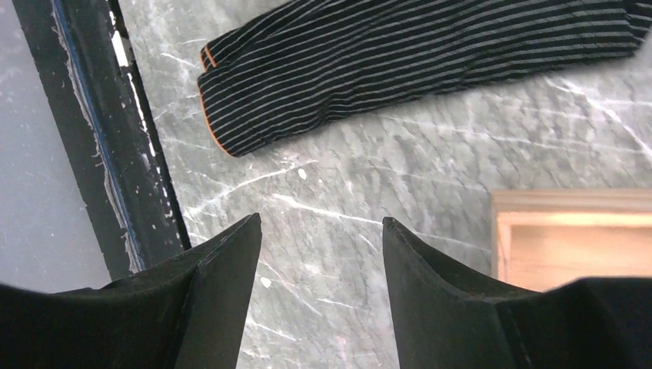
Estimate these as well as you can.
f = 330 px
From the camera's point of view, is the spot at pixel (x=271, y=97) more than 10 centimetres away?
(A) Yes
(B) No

A

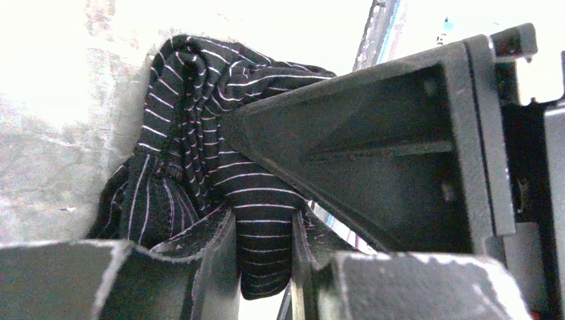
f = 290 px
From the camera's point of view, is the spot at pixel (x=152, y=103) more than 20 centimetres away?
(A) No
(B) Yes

A

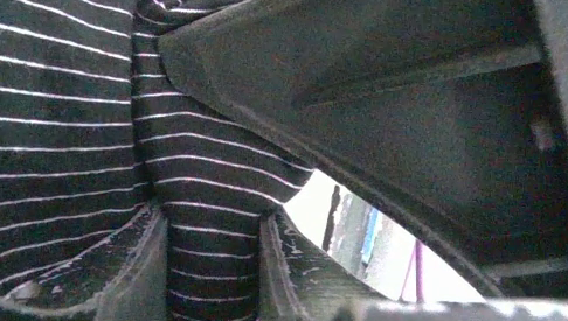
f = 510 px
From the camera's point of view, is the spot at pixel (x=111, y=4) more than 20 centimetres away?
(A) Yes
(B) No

B

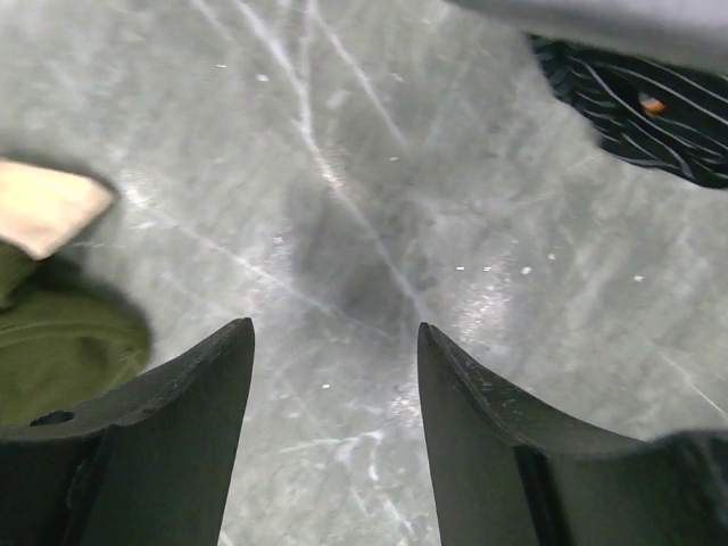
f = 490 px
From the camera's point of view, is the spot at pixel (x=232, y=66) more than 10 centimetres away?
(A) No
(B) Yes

B

